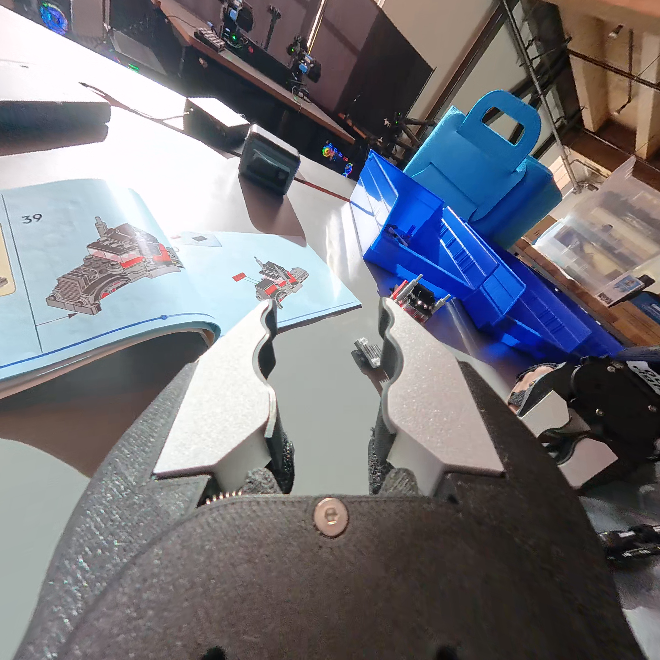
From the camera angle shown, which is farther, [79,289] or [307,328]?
[307,328]

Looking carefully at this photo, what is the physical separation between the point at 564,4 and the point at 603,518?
5206mm

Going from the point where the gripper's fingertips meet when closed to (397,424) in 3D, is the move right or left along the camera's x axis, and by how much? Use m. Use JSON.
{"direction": "right", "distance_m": 0.017}

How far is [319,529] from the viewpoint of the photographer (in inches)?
1.96

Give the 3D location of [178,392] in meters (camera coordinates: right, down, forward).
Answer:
(-0.044, 0.018, 0.081)

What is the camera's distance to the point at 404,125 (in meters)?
3.328

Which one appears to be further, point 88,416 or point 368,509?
point 88,416

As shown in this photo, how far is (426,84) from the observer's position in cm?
394.9

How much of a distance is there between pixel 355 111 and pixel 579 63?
12.800 feet

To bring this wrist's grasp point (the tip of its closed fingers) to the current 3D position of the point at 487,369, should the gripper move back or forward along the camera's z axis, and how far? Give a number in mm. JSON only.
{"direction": "forward", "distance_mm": 261}

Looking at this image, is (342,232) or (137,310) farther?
(342,232)

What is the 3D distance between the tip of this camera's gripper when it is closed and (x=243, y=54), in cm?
260.4

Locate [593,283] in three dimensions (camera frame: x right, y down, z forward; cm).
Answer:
(132.7, -23.7, 139.6)

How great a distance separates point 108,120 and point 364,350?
1.199 ft

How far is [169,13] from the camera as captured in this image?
1576 millimetres

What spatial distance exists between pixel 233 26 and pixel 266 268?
2552 millimetres

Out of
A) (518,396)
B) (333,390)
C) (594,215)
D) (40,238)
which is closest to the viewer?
(40,238)

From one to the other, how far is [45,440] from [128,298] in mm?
71

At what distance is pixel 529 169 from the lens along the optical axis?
59.3cm

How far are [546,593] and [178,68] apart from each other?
249.6 cm

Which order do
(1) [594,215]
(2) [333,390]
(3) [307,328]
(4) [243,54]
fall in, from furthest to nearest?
(4) [243,54], (1) [594,215], (3) [307,328], (2) [333,390]

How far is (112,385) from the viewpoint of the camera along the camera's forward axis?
142mm

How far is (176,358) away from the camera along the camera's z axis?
0.169m

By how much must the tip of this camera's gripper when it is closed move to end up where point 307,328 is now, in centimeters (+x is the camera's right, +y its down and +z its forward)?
(-2.1, 1.4, 10.2)

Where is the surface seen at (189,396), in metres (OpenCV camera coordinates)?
(-0.040, 0.019, 0.079)

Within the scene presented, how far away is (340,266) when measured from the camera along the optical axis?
37.7cm

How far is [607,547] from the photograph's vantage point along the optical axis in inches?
8.63
